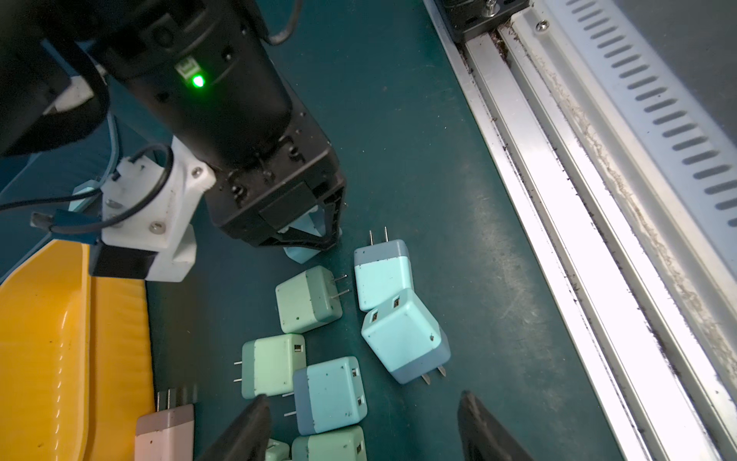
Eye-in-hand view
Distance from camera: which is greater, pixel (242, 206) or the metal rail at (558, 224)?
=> the metal rail at (558, 224)
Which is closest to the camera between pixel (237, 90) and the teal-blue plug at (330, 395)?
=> pixel (237, 90)
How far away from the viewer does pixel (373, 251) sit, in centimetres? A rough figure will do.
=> 19 cm
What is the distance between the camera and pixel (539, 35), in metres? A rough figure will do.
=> 0.22 m
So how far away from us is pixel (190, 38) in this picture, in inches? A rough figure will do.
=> 3 in
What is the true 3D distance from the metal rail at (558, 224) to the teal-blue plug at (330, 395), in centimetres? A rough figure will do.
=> 19 cm
